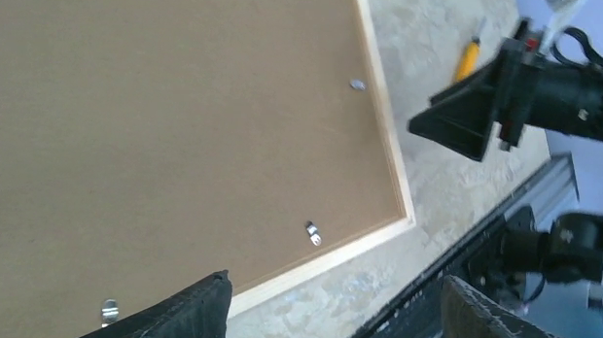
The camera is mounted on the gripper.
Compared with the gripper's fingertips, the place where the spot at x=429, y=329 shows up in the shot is lower.
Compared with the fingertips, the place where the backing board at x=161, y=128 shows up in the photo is higher.
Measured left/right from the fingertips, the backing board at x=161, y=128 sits 13.6 centimetres to the left.
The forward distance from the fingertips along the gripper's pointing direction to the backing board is 17.0 centimetres.
